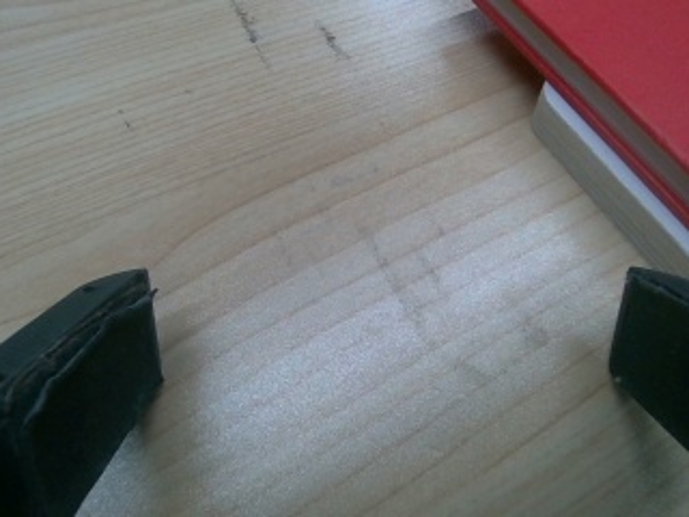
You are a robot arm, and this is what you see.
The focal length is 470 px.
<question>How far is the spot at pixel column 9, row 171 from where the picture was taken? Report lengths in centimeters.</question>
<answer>roughly 11.7 centimeters</answer>
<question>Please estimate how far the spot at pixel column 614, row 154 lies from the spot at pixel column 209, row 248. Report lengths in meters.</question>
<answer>roughly 0.096 meters</answer>
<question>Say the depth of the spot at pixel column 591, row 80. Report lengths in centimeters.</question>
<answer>roughly 10.7 centimeters</answer>
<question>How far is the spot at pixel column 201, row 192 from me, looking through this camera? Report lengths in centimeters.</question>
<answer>roughly 11.5 centimeters</answer>
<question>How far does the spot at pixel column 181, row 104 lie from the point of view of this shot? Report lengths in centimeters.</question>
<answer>roughly 12.8 centimeters</answer>
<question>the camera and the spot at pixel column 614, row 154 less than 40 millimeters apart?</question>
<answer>no</answer>
